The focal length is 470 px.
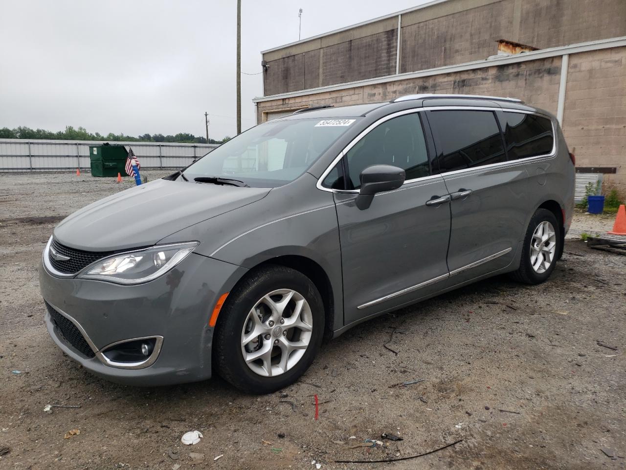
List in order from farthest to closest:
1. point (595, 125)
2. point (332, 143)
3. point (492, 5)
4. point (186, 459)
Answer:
point (492, 5)
point (595, 125)
point (332, 143)
point (186, 459)

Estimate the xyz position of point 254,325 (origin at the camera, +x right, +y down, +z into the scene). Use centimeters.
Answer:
(-34, 52, 272)

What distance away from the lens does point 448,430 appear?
2.50 m

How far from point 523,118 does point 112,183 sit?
19372 mm

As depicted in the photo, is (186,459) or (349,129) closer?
(186,459)

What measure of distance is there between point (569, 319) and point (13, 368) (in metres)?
4.25

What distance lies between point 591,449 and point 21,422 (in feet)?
9.75

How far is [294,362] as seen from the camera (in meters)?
2.91

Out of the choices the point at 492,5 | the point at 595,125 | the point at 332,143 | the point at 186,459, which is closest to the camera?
the point at 186,459

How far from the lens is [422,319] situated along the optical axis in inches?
158

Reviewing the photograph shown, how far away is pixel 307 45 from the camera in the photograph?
3133 cm

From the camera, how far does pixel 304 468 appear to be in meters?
2.23

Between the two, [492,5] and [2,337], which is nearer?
[2,337]

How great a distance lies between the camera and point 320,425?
8.38ft

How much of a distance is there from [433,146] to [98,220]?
2.48 meters

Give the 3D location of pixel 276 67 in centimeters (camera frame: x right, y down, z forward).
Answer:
(-264, -1214, 3434)

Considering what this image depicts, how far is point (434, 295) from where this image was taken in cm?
380

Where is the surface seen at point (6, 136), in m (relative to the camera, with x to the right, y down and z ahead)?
(-44.70, -14.35, 69.00)

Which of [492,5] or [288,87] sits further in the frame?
[288,87]

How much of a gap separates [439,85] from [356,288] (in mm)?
11416

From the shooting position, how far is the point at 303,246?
111 inches

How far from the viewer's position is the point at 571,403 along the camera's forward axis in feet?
8.96

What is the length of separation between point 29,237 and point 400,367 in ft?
23.0
